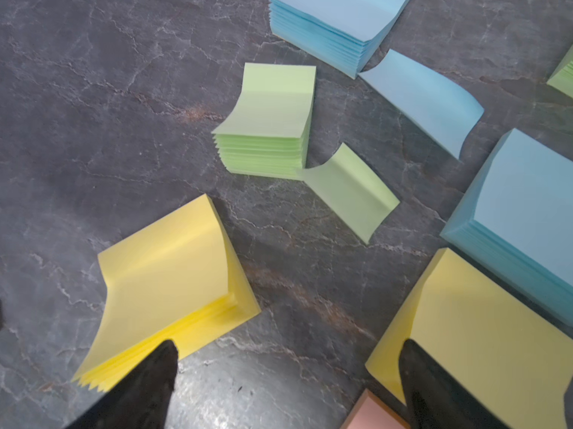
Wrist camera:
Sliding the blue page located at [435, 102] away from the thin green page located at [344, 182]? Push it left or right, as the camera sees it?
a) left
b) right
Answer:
b)
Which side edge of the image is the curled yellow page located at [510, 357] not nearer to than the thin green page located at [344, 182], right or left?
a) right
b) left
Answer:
b)
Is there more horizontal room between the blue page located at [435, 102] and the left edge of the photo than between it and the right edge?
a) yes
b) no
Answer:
a)
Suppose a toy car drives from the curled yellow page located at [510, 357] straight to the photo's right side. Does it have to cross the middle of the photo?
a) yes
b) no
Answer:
b)
